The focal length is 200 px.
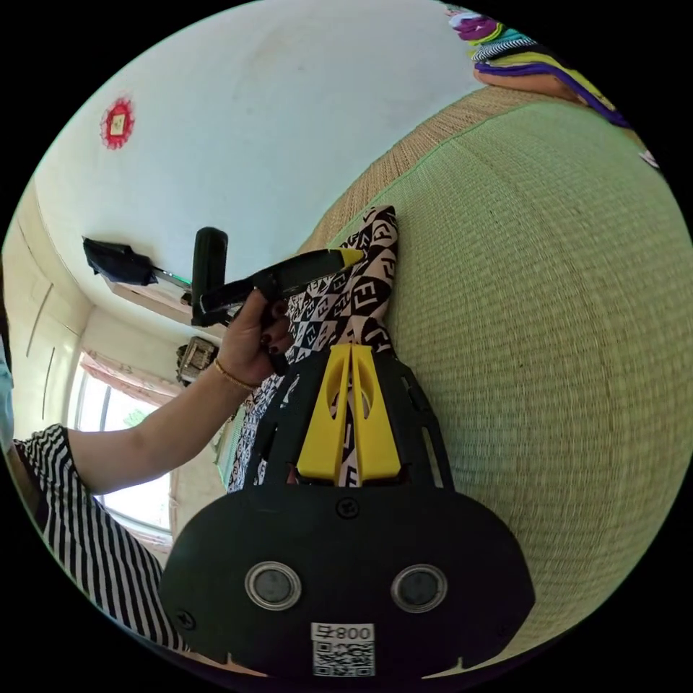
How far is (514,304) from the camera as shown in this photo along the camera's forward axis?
0.08 m

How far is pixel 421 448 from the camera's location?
65 mm

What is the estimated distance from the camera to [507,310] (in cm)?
8.5

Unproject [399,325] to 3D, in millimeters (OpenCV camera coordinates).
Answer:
(40, -21, 156)

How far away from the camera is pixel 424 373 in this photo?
0.12m

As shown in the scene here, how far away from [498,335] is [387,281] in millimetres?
104

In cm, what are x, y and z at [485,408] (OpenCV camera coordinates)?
(6.6, 2.7, 8.2)

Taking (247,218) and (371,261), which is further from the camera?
(247,218)

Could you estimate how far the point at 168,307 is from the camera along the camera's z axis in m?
1.40

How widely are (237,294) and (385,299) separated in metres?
0.13

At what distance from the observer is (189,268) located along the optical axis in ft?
2.72

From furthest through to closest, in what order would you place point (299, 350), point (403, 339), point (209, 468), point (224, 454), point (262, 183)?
point (209, 468)
point (224, 454)
point (262, 183)
point (299, 350)
point (403, 339)

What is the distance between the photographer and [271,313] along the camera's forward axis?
0.625ft

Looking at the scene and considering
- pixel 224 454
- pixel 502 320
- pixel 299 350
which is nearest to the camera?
pixel 502 320

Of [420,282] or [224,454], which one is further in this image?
[224,454]

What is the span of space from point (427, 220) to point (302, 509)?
225 millimetres

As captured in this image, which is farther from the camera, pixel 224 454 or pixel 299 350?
pixel 224 454

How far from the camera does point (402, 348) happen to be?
0.14m

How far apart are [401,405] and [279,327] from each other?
157 millimetres

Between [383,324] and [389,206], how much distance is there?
15.1 centimetres

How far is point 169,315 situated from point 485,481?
2.24 metres

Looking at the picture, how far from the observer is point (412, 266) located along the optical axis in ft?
0.54

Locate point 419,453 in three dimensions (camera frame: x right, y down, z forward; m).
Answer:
(0.025, 0.035, 0.063)
